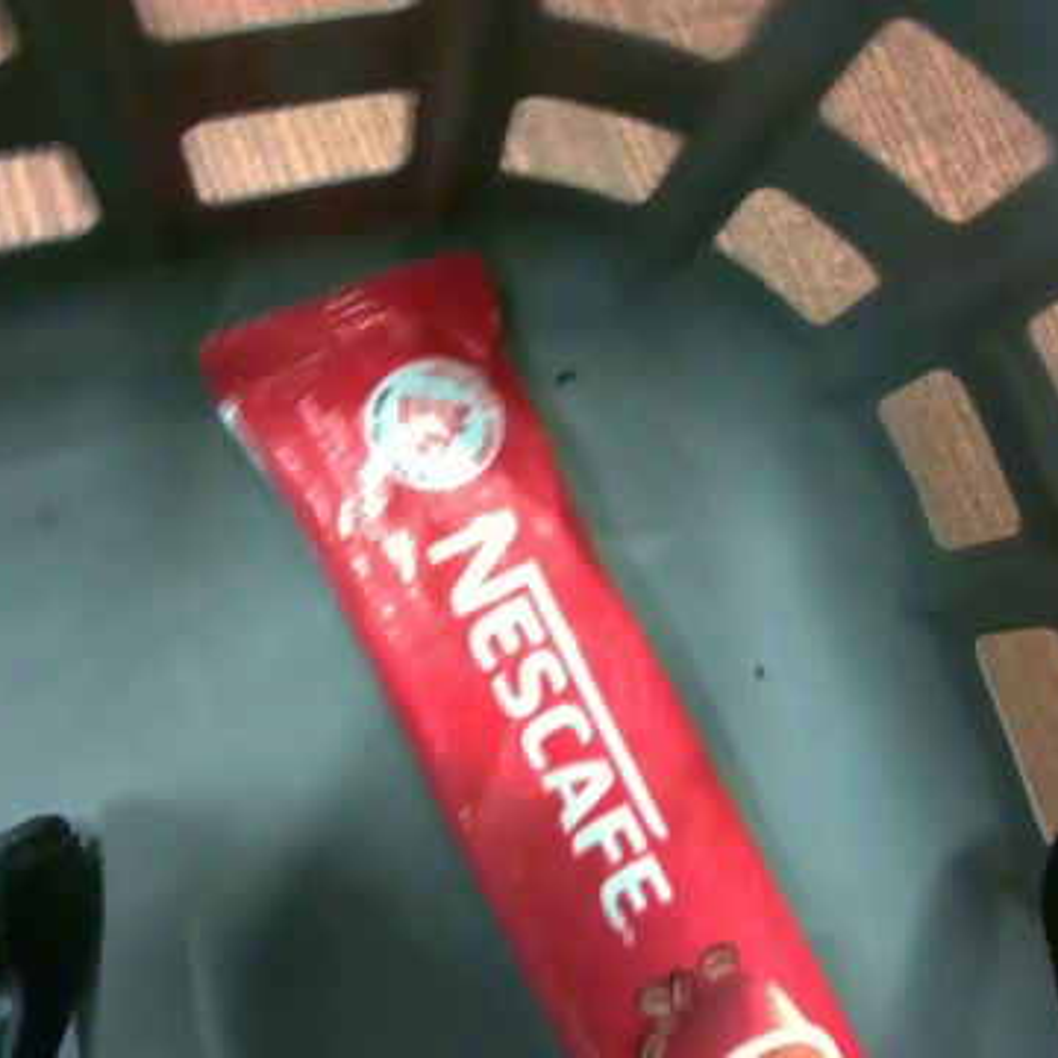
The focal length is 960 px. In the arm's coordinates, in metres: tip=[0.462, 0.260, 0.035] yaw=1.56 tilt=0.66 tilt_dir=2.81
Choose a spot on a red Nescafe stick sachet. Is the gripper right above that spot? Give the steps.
Red Nescafe stick sachet: at (521, 706)
Spot straight below the gripper: (544, 846)
Error right in the picture ≈ -0.003 m
Error up in the picture ≈ 0.016 m
Picture right, in the arm's axes = (cos(yaw), sin(yaw)) = (cos(1.56), sin(1.56)) = (0.011, 1.000)
Picture up, in the arm's axes = (-sin(yaw), cos(yaw)) = (-1.000, 0.011)
Move = error right × picture right + error up × picture up = -0.003 × (0.011, 1.000) + 0.016 × (-1.000, 0.011) = (-0.016, -0.003) m
Target = tip + move = (0.462, 0.260) + (-0.016, -0.003) = (0.446, 0.257) m
Distance to move = √((-0.016)² + (-0.003)²) = 0.016 m
Lined up (within 0.02 m)? 0.016 < 0.02, so yes
